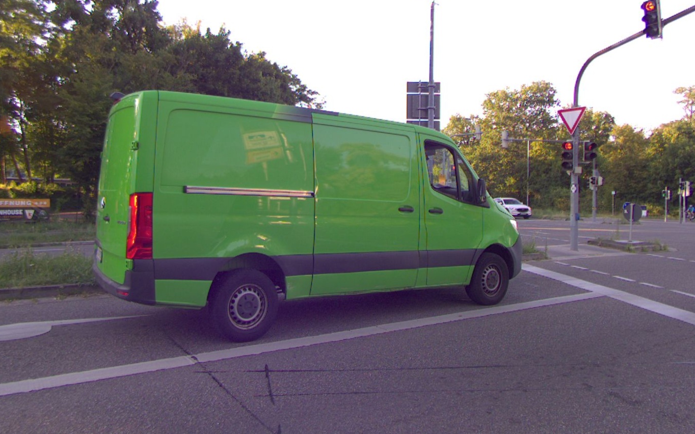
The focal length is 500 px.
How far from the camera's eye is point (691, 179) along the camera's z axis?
60279 mm

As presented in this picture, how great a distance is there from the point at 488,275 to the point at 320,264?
9.42ft

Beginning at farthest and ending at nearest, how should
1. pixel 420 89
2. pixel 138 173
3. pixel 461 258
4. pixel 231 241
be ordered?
1. pixel 420 89
2. pixel 461 258
3. pixel 231 241
4. pixel 138 173

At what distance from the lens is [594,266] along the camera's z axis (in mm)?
10755

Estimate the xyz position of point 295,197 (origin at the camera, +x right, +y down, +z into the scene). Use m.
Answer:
(-0.55, -0.19, 5.17)

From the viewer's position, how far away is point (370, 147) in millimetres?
5817

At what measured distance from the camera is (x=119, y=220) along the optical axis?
14.2 feet

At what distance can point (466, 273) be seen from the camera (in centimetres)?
688

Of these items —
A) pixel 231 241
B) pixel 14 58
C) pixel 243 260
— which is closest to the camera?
pixel 231 241

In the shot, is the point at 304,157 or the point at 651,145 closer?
the point at 304,157

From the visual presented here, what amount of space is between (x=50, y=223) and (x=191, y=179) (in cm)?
1880

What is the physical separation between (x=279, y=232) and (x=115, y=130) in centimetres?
185

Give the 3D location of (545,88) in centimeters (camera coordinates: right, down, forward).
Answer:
(3085, -1938, 8097)

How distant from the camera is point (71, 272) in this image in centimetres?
682

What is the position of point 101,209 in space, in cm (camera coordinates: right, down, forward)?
(-241, -7, 471)

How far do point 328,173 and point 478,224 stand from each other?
250 cm

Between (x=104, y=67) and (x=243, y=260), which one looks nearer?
(x=243, y=260)

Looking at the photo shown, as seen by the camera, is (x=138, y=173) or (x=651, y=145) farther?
(x=651, y=145)

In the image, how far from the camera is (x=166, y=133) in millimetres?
4432

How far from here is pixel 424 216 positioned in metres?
6.32

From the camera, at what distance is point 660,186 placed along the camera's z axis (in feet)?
183

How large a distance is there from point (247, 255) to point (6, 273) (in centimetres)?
393

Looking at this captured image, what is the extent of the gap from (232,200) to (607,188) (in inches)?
2427
